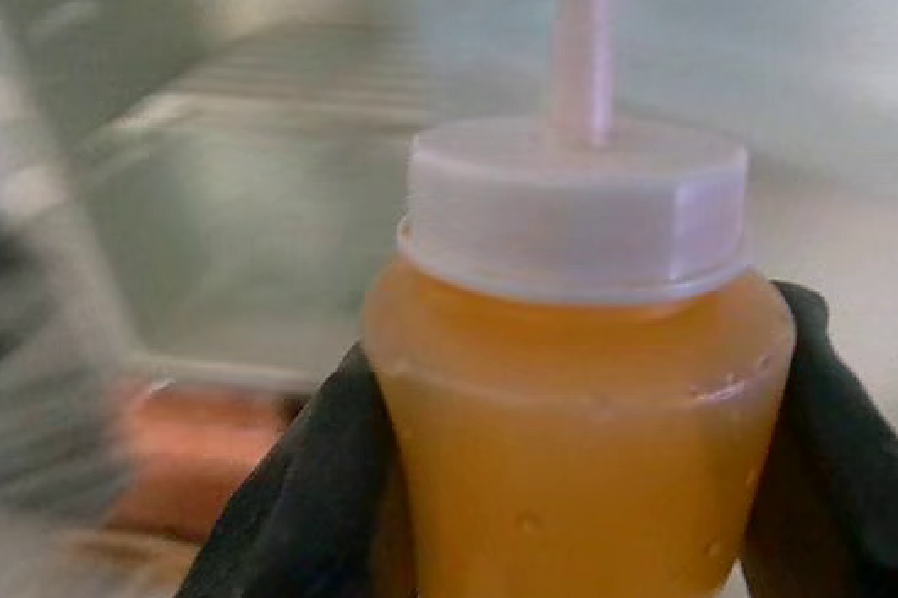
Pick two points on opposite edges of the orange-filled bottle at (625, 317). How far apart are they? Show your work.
Physical size ~ 4.3 cm
Opposite edges: (366, 317), (790, 317)
Apparent size = 790 - 366 = 424 px
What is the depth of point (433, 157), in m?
0.06
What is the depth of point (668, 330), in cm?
6.4
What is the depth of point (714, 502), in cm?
6.8
